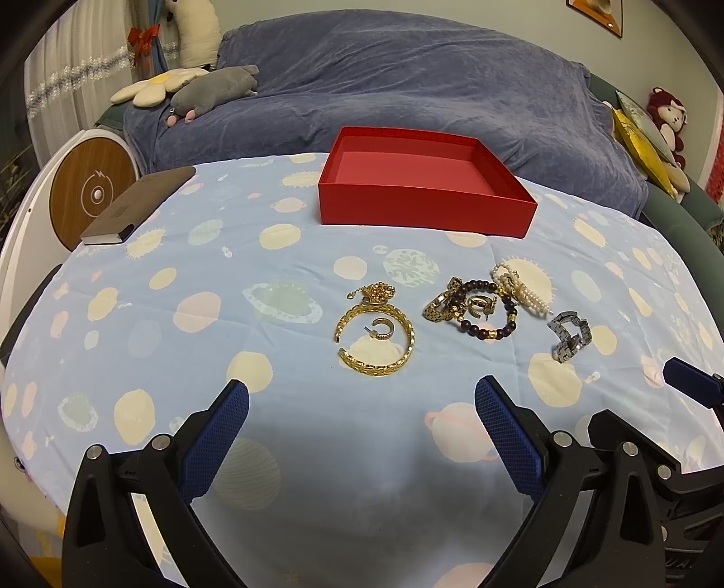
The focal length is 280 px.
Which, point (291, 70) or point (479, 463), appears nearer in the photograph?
point (479, 463)

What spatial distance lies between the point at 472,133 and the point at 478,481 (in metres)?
0.914

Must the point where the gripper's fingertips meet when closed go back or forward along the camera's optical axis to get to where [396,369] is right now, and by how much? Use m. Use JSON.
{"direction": "forward", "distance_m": 0.055}

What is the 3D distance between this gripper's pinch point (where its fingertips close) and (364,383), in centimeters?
5.2

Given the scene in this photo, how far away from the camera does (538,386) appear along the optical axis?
17.4cm

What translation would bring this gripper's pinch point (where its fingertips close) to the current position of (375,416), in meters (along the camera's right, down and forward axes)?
(0.008, 0.035, 0.034)

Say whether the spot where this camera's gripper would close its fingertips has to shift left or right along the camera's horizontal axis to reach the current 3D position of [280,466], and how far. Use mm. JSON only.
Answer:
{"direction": "left", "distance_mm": 49}

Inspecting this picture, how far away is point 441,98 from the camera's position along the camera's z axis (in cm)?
86.9

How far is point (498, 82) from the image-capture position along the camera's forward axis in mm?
859

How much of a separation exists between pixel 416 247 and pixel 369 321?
0.339 feet

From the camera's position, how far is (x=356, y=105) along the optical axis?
2.452 feet

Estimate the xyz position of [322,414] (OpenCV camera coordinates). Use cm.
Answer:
(-2.5, 6.9, 16.4)

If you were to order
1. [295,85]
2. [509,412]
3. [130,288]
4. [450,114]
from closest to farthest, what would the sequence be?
[509,412] → [130,288] → [450,114] → [295,85]

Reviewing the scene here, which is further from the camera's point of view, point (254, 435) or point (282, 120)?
point (282, 120)

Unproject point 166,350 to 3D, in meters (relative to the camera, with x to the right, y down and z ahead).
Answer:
(-0.161, 0.038, 0.186)

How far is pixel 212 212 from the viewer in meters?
0.316

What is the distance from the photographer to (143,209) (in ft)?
1.034

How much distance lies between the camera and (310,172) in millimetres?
388

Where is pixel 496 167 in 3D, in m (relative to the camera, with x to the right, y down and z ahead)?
(0.196, -0.202, 0.345)

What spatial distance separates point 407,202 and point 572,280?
0.206 meters

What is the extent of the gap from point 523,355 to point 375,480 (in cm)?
14.4

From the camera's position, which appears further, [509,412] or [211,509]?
[211,509]

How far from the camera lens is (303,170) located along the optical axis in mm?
391

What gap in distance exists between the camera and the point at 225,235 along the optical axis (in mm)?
283

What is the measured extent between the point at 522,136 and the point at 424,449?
1002 millimetres

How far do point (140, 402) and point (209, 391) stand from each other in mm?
66

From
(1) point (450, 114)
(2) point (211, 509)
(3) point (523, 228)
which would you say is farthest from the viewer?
(1) point (450, 114)
